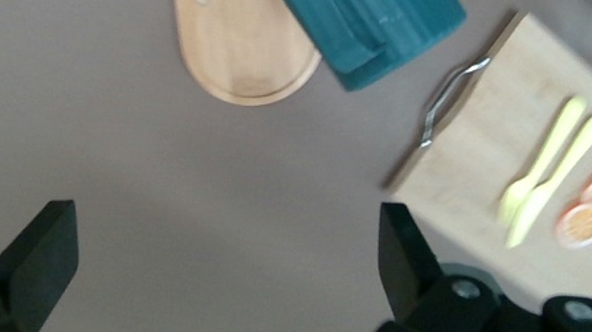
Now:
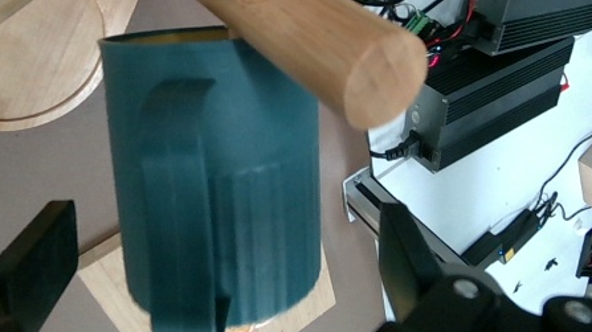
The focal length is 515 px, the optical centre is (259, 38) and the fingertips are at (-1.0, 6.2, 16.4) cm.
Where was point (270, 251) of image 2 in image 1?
[397, 5]
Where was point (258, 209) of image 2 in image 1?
out of view
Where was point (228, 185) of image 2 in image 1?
out of view
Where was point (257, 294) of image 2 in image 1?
[402, 32]
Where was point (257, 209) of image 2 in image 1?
out of view
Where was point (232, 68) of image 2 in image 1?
out of view
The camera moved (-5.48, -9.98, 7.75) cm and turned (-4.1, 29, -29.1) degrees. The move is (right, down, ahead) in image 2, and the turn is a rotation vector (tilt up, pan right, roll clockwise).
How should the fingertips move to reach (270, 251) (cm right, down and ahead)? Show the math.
Same point in image 1: (397, 5)
Lens distortion: small
With the camera's turn undone = (397, 5) rotated by (4.1, -29, 29.1) degrees = (150, -26)
Parallax in y = -26 − 251 = -277 px
Pixels from centre = -26 − 38 = -64 px
Depth = (focal length × move down − pixels from centre × move ahead) / parallax = (515 × (-9.98) − (-64) × 7.75) / (-277) = (-5139.7 − (-496)) / (-277) = -4643.7 / (-277) = 16.8 cm
Right of the camera = (x − centre x) × depth / focal length = (270 − 259) × 16.8 / 515 = 0.4 cm
Down from the camera = (y − centre y) × depth / focal length = (251 − 38) × 16.8 / 515 = 6.9 cm
Offset = (right, down, depth) − fingertips = (0.4, 6.9, 16.8) − (-1.0, 6.2, 16.4) = (1.4, 0.7, 0.4) cm
Between the fingers? yes
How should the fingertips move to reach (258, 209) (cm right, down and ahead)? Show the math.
Same point in image 1: out of view, so can't triangulate
Depth ≈ 16.1 cm
Right of the camera = (x − centre x) × depth / focal length = (258 − 259) × 16.1 / 515 = 0.0 cm
Down from the camera = (y − centre y) × depth / focal length = (209 − 38) × 16.1 / 515 = 5.3 cm
Offset = (right, down, depth) − fingertips = (0.0, 5.3, 16.1) − (-1.0, 6.2, 16.4) = (1.0, -0.9, -0.3) cm
Between the fingers? yes
